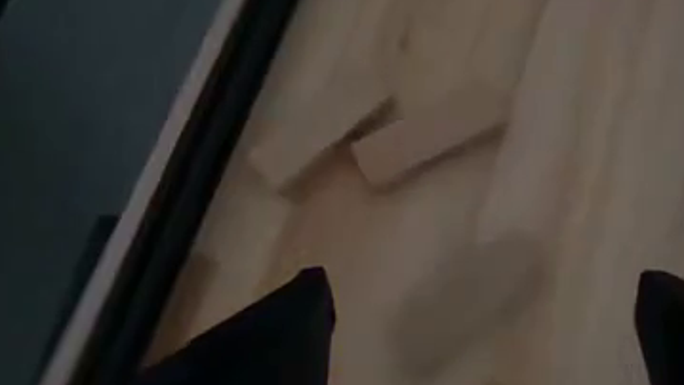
Looking through the camera, the spot at [155, 44] is about 137.3 cm away.
The distance of the spot at [126, 8] from the spot at [521, 101] is about 128.5 cm.
Seen from the camera, the spot at [646, 178] lies at a depth of 28.6 cm.
When the spot at [126, 8] and the spot at [509, 305] are compared by camera distance, the farther is the spot at [126, 8].
